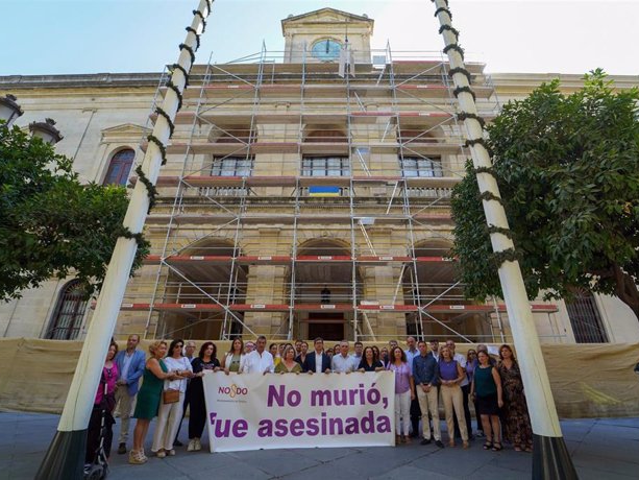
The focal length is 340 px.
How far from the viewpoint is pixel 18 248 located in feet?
19.6

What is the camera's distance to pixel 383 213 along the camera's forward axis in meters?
12.5

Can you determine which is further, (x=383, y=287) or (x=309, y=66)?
(x=309, y=66)

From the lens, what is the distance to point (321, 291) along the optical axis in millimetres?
13908

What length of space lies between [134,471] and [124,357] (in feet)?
5.96

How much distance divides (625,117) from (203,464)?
7966 mm

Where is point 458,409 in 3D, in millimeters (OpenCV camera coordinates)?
(2174, 2652, 5317)

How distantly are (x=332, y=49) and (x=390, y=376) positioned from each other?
17.6m

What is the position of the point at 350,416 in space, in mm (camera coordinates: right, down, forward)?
(468, 2627, 5082)

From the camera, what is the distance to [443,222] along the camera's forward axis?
11.8 m

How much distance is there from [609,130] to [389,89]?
10.4 metres

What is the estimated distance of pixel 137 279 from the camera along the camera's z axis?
38.7 feet

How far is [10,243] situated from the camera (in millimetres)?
5956

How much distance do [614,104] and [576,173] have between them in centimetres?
147

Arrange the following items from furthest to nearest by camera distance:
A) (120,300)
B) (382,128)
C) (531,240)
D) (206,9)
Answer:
(382,128)
(531,240)
(206,9)
(120,300)

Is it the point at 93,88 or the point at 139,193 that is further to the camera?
the point at 93,88

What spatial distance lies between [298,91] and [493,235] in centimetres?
1321

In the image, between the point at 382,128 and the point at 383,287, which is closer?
the point at 383,287

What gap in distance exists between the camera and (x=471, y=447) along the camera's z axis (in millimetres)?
5146

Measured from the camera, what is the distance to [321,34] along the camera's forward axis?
61.1ft

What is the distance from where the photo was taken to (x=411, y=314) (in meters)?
12.8

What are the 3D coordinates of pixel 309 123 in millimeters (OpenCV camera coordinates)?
(-432, -4904, 14440)

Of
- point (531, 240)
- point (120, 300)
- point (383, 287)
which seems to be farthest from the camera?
point (383, 287)
